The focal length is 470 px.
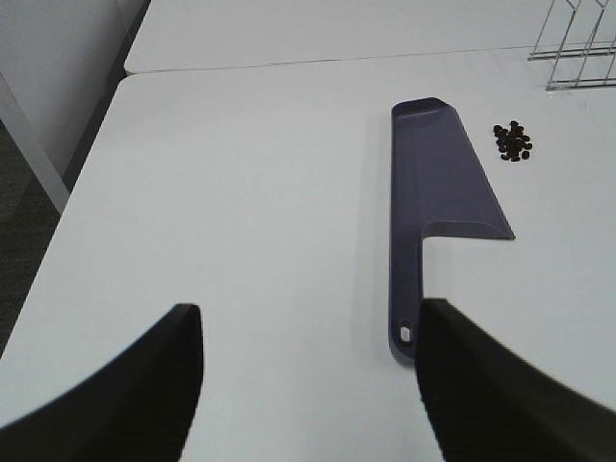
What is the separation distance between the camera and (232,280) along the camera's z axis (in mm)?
423

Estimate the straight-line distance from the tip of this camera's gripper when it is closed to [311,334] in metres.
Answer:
0.274

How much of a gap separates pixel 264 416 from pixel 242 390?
2.6 cm

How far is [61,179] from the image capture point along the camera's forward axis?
1.784 feet

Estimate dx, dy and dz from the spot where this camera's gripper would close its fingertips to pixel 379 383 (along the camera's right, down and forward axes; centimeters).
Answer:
(5.5, 9.8, 23.7)

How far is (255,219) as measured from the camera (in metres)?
0.467

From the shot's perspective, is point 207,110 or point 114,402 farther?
point 207,110

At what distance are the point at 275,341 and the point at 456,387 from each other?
0.988 ft

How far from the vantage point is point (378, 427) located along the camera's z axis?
337 mm

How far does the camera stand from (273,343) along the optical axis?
15.06 inches

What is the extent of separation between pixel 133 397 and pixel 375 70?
0.597 metres

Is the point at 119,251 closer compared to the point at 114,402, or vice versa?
the point at 114,402

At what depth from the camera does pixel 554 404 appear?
0.244ft

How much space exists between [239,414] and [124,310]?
0.138 metres

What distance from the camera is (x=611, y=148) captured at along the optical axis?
508mm

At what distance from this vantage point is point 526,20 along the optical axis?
0.683 meters

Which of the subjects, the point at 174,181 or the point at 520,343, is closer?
the point at 520,343

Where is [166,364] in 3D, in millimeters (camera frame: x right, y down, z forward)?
(-27, 30, 92)

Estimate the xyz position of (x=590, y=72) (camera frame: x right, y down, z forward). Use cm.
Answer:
(35.3, -17.1, 59.7)

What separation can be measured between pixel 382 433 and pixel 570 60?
0.530m

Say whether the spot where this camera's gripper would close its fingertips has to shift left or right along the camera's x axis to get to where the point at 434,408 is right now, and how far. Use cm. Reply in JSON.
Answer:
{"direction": "right", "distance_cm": 2.9}

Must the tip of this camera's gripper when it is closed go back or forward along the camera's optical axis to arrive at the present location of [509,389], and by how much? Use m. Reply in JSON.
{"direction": "back", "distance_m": 0.042}

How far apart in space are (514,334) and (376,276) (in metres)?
0.117

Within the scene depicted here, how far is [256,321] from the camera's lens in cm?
39.5

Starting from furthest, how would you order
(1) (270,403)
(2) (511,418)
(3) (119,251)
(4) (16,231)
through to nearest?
(4) (16,231), (3) (119,251), (1) (270,403), (2) (511,418)

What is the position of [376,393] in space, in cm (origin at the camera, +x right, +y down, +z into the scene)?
(5.2, 13.5, 35.3)

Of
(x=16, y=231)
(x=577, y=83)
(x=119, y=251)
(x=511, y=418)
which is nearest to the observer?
(x=511, y=418)
